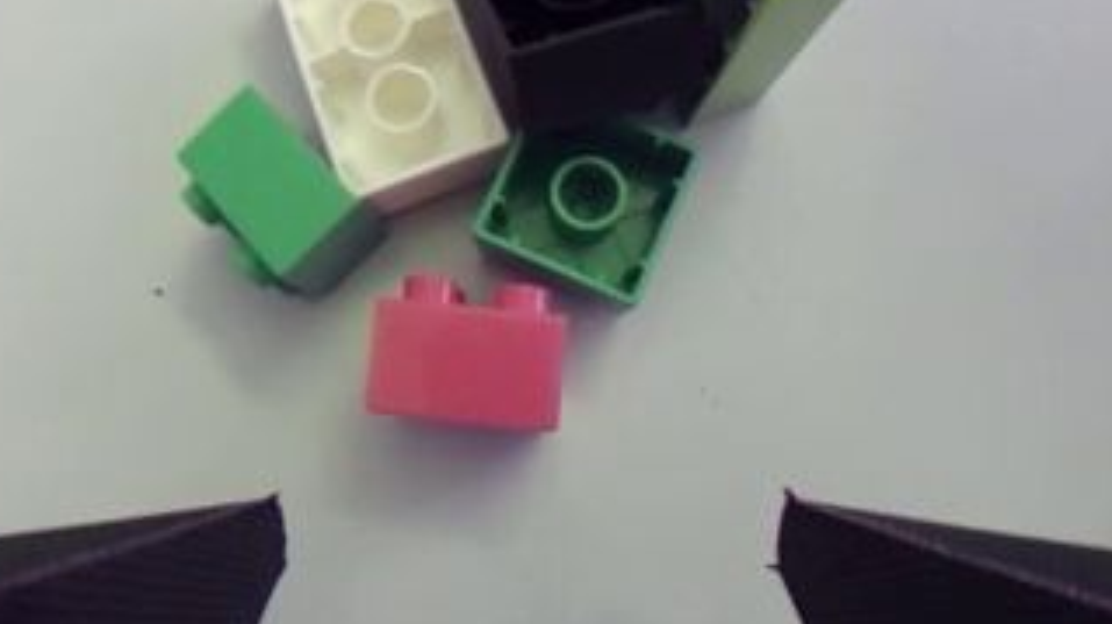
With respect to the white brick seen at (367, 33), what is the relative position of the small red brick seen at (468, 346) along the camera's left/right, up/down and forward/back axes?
2 centimetres to the right; 6 centimetres down; 1 centimetre back

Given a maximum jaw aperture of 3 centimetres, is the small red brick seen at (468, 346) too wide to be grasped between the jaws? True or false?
false

